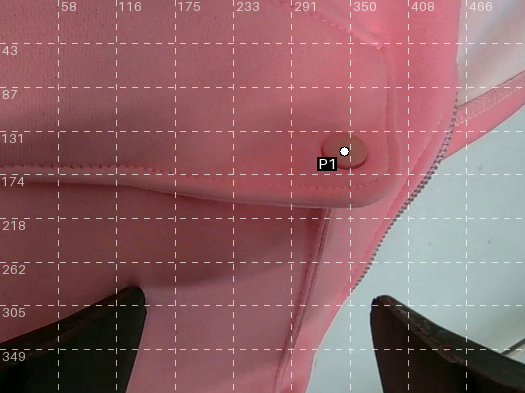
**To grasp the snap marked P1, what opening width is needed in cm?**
around 1.6 centimetres

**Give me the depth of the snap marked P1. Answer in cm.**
around 14.3 centimetres

